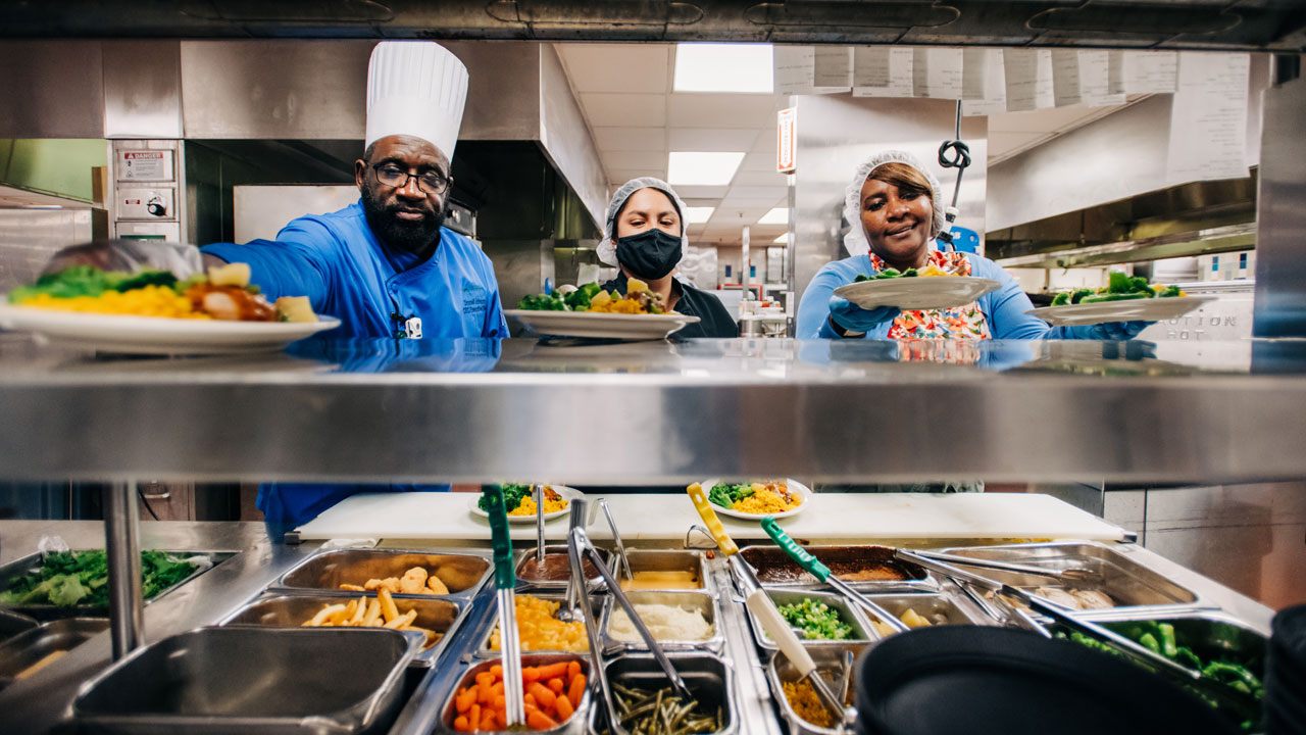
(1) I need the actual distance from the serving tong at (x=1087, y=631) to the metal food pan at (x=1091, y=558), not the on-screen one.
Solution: Somewhere around 28.3 cm.
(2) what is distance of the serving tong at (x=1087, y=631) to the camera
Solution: Roughly 64.4 cm from the viewpoint.
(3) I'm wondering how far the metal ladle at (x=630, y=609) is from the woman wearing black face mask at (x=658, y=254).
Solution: Close to 103.2 cm.
